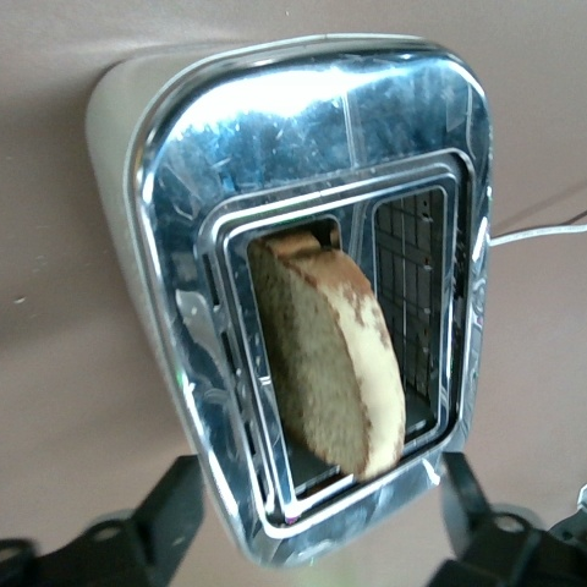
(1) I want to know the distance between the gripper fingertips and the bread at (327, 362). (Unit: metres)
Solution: 0.037m
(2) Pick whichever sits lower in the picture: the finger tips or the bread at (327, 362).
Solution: the finger tips
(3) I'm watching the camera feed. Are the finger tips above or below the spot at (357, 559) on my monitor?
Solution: above
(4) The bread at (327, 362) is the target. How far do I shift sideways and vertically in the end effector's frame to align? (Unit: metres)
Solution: 0.001m to the right, then 0.033m up
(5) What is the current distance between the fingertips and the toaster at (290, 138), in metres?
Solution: 0.111m
